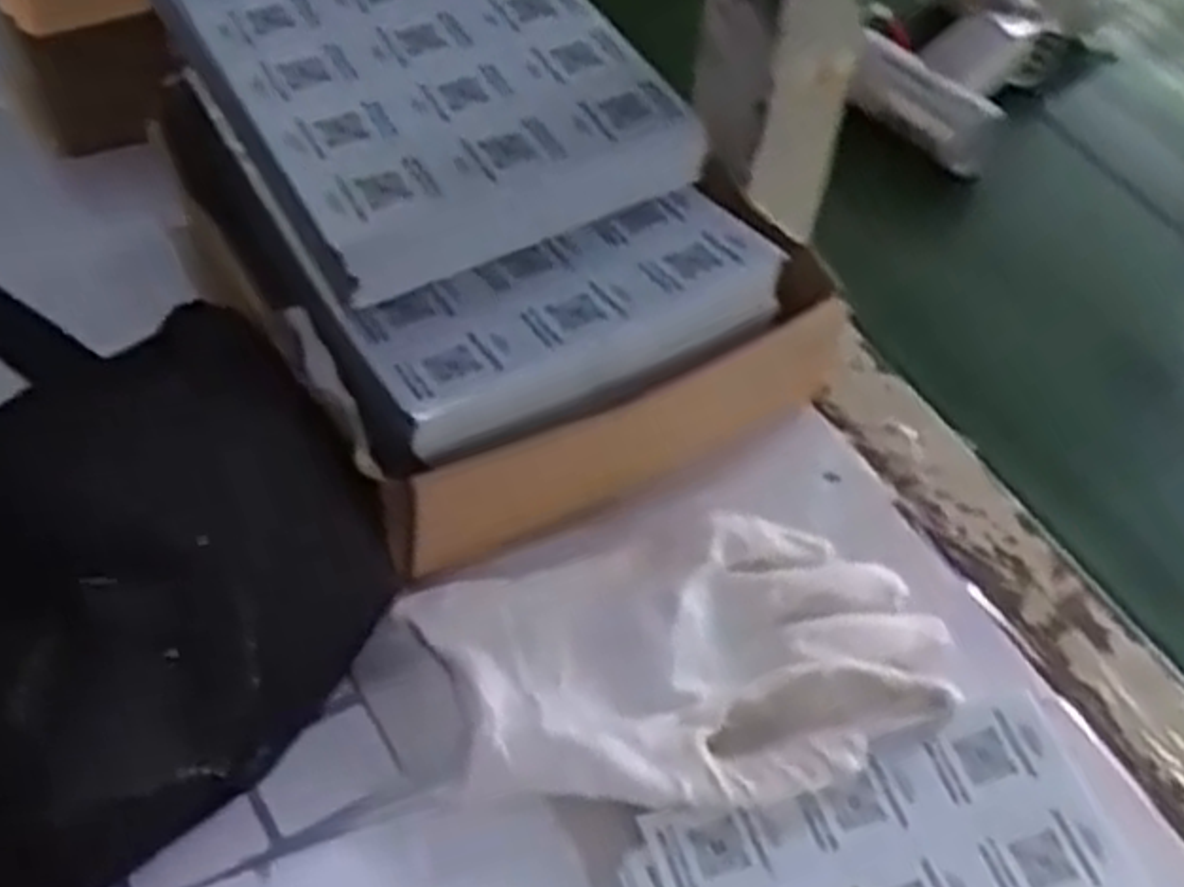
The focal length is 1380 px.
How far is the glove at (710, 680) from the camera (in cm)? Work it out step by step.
Opposite edges: (465, 758), (949, 630)
Physical size ≈ 15.9 cm
Size in the image = √((949 − 465)² + (758 − 630)²) = 501 px
Depth = focal length × physical size ÷ size in the image = 1380 × 15.9 ÷ 501 = 43.8 cm
